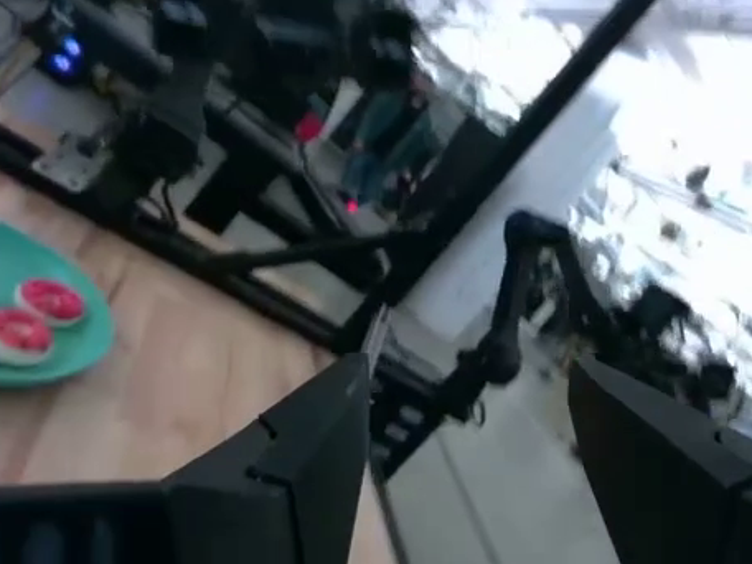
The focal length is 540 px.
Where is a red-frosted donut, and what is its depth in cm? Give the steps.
Position in the image: (45, 297)
Endpoints: (23, 283), (80, 319)
Size in the image = sqrt((80 - 23)**2 + (319 - 283)**2) = 67 px
True size ~ 5.2 cm
Depth = focal length * true size / size in the image = 540 * 5.2 / 67 = 41.9 cm
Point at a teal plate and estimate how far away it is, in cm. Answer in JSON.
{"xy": [4, 256], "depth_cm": 45.2}
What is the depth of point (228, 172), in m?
0.952
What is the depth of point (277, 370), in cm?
66.0
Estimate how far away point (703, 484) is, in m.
0.064
